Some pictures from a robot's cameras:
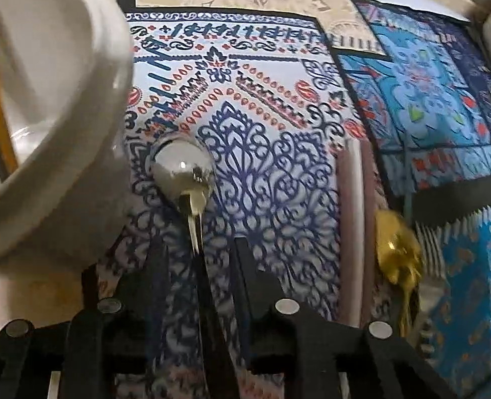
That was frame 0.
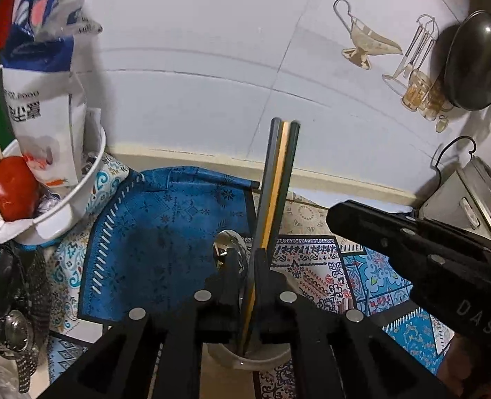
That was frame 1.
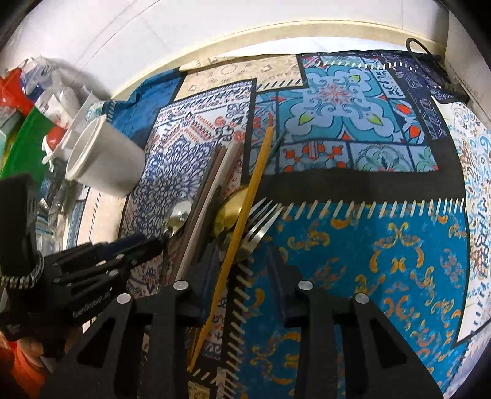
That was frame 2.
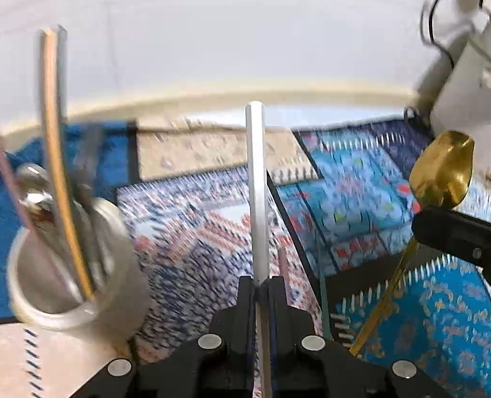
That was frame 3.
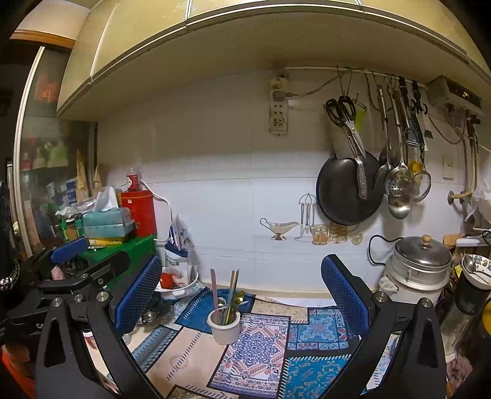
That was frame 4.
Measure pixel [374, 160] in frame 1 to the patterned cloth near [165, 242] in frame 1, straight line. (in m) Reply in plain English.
The Euclidean distance from pixel [374, 160] in frame 1 to the patterned cloth near [165, 242] in frame 1 measures 0.406 m.

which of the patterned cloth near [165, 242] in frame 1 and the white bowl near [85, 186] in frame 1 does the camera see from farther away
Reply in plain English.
Out of the patterned cloth near [165, 242] in frame 1 and the white bowl near [85, 186] in frame 1, the one further from the camera is the patterned cloth.

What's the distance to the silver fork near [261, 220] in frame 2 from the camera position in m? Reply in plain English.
The distance between the camera and the silver fork near [261, 220] in frame 2 comes out to 0.151 m.

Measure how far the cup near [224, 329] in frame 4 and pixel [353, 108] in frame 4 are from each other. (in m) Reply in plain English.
From the cup near [224, 329] in frame 4 to pixel [353, 108] in frame 4 it is 0.713 m.

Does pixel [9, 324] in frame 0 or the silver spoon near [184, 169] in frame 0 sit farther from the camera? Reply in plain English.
Of pixel [9, 324] in frame 0 and the silver spoon near [184, 169] in frame 0, the one sitting further away is the silver spoon near [184, 169] in frame 0.

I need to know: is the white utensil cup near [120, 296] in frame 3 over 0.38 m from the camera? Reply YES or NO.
NO

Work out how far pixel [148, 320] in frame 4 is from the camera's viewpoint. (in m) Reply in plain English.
Seen from the camera, pixel [148, 320] in frame 4 lies at a depth of 0.489 m.

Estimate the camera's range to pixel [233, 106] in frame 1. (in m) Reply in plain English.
The photo places pixel [233, 106] in frame 1 at a depth of 0.272 m.

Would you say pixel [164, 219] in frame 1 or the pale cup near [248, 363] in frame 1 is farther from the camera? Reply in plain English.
Between pixel [164, 219] in frame 1 and the pale cup near [248, 363] in frame 1, the one lying at greater depth is pixel [164, 219] in frame 1.

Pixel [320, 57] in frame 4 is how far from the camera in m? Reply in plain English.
The range from the camera to pixel [320, 57] in frame 4 is 0.403 m.

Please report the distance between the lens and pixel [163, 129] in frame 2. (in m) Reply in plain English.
Pixel [163, 129] in frame 2 appears at a camera distance of 0.253 m.

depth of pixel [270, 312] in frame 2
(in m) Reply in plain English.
The distance between the lens and pixel [270, 312] in frame 2 is 0.126 m.

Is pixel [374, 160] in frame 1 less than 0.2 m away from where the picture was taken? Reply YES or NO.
NO

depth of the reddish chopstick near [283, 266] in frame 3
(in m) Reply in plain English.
The distance between the camera and the reddish chopstick near [283, 266] in frame 3 comes out to 0.271 m.

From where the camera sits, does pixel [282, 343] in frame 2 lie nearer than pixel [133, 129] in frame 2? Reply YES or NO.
YES

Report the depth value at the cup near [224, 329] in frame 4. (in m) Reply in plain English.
The distance from the camera to the cup near [224, 329] in frame 4 is 0.436 m.

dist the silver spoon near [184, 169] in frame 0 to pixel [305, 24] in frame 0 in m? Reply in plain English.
Going straight from the silver spoon near [184, 169] in frame 0 to pixel [305, 24] in frame 0 covers 0.164 m.

